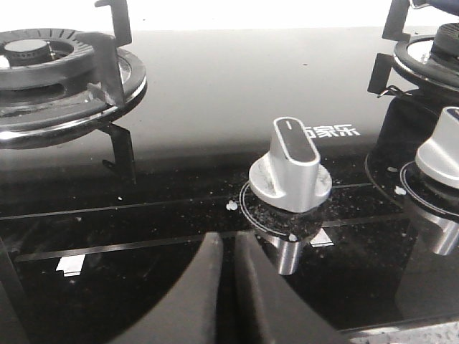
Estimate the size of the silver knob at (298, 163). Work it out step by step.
True span ≈ 3.6 cm
Edge pixels: (276, 206), (310, 140)
Span in pixels = sqrt((310 - 276)^2 + (206 - 140)^2) = 74 px
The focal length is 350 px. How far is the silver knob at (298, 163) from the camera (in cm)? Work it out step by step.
Depth = focal length * true span / span in pixels = 350 * 3.6 / 74 = 17.0 cm
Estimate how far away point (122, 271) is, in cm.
15.7
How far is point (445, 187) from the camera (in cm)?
19.7
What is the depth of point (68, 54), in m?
0.314
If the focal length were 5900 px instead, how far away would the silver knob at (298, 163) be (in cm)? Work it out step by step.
Depth = focal length * true span / span in pixels = 5900 * 3.6 / 74 = 287.0 cm
